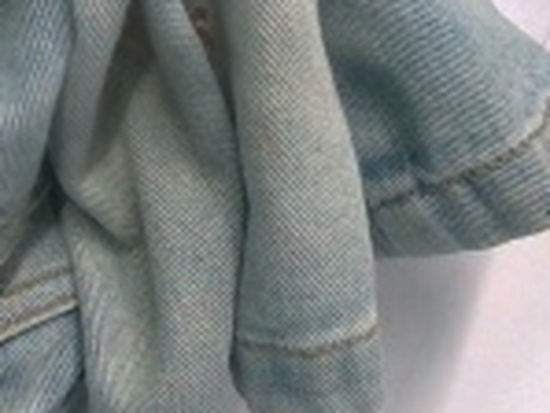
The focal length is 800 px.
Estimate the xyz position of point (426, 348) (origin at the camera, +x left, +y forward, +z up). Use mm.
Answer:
(-41, 249, -40)

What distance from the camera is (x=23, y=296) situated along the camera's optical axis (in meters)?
0.15

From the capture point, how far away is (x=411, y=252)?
0.18m

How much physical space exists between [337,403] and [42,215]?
66 mm

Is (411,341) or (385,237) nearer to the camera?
(385,237)

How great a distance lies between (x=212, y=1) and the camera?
0.14m

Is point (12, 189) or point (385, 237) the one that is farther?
point (385, 237)

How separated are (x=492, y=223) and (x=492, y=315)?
9.8 cm

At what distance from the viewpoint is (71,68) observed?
0.13 m

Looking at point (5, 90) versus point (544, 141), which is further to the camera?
point (544, 141)

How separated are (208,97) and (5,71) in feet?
0.13

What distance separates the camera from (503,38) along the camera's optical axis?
0.18 m

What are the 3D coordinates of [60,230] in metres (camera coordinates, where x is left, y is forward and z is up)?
(0.044, 0.160, -0.005)

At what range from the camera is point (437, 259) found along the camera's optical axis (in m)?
0.26

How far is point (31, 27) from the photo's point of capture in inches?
4.86

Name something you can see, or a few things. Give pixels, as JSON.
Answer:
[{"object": "jeans", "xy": [105, 101]}]

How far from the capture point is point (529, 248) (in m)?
0.28

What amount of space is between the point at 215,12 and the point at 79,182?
0.04 meters
